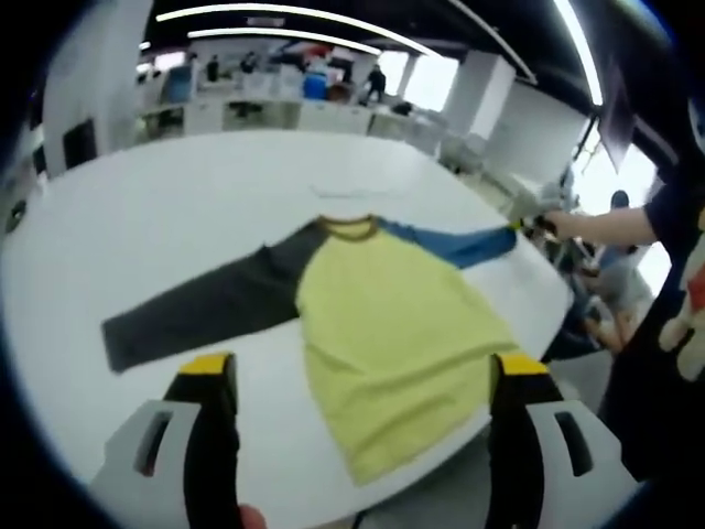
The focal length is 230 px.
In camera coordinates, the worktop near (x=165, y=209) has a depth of 0.372 m.
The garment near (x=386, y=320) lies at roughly 0.339 m from the camera.
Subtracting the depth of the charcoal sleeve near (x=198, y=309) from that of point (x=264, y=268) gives 0.086 m.
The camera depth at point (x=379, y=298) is 0.368 m.
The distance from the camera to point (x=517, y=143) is 3.525 m.
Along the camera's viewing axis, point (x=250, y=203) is 0.462 m out.
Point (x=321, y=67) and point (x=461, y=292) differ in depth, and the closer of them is point (x=461, y=292).
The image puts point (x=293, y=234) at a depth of 0.420 m.
